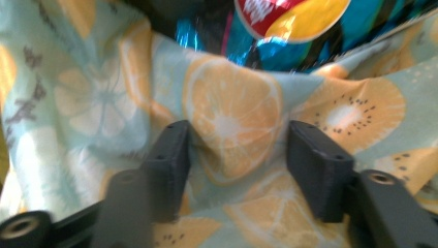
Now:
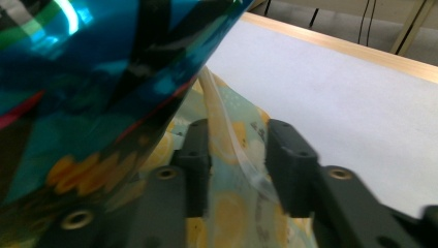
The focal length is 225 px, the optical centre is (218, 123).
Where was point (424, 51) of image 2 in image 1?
out of view
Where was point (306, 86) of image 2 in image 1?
out of view
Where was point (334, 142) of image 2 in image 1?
out of view
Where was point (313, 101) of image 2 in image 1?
out of view
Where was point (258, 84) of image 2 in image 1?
out of view
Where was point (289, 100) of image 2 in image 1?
out of view
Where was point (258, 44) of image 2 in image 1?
out of view
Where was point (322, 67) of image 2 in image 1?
out of view
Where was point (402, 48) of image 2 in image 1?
out of view
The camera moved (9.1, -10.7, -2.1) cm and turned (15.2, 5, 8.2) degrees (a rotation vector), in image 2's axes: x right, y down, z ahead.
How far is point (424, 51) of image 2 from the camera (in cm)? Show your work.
Same point in image 1: out of view, so can't triangulate
Depth ≈ 123.4 cm
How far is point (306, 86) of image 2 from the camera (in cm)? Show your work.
Same point in image 1: out of view, so can't triangulate
Depth ≈ 28.9 cm
